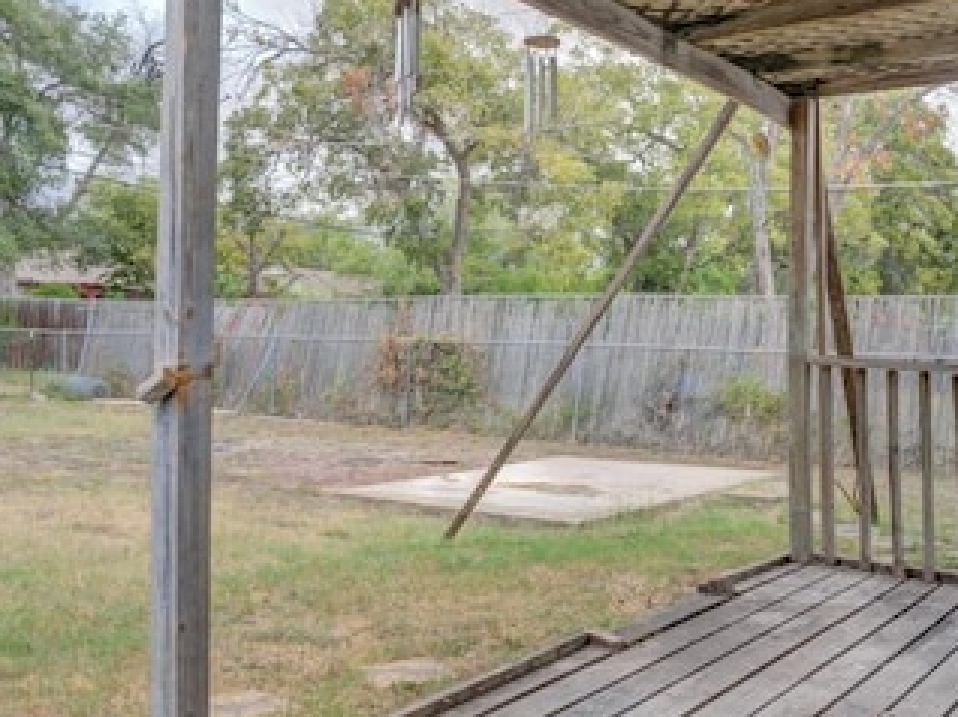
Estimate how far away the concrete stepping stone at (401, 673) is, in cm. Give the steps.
Opposite edges: (364, 676), (449, 668)
Physical size ~ 25.2 cm
Size in pixels = sqrt((449 - 364)**2 + (676 - 668)**2) = 85 px
Focal length ~ 1030 px
Distance = focal length * physical size / size in pixels = 1030 * 25.2 / 85 = 305.4 cm
